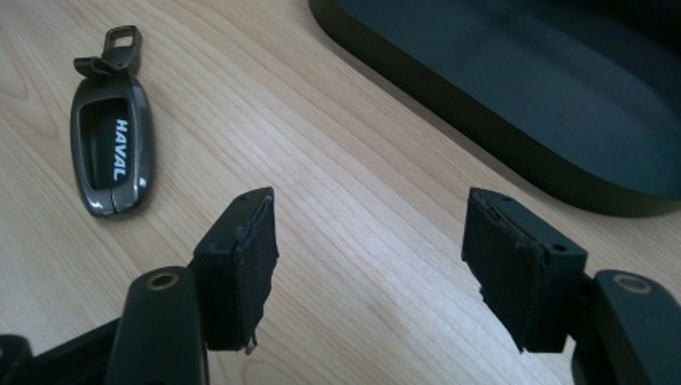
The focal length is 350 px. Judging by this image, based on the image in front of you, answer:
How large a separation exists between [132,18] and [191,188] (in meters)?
0.144

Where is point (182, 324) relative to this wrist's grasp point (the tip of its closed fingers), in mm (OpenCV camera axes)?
(-33, 14, -58)

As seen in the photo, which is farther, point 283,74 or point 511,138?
point 283,74

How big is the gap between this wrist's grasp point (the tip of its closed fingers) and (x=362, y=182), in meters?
0.081

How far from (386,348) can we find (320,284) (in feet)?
0.139

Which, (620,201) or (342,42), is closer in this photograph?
(620,201)

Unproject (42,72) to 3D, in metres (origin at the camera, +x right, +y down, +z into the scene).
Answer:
(-0.190, -0.076, 0.221)

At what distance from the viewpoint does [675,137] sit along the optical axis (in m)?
0.204

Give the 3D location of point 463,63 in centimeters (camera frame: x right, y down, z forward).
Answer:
(8.0, -8.4, 22.6)

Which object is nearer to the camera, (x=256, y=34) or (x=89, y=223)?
(x=89, y=223)

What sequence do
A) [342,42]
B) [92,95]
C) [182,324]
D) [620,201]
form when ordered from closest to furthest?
[182,324]
[620,201]
[92,95]
[342,42]

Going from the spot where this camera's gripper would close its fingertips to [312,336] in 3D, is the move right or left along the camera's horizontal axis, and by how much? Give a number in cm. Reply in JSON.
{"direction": "left", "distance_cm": 2.2}

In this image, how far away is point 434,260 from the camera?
0.176m

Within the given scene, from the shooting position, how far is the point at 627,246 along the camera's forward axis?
0.179m

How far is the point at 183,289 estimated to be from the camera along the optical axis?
6.2 cm

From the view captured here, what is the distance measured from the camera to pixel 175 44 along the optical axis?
0.232m

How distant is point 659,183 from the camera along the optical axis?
0.192m

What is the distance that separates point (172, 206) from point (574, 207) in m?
0.217

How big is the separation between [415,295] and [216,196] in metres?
0.116

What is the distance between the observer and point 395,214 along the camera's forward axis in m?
0.185

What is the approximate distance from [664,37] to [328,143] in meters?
0.235

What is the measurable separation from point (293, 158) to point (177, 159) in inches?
2.59

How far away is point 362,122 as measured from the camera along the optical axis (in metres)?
0.208

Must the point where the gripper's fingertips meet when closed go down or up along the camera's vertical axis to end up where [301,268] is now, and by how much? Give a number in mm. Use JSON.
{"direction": "down", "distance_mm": 32}

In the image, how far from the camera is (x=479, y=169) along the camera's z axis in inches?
7.73

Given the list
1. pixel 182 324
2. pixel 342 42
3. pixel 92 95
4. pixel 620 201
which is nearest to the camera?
pixel 182 324

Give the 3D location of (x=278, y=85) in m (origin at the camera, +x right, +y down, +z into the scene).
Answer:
(-0.038, -0.067, 0.218)
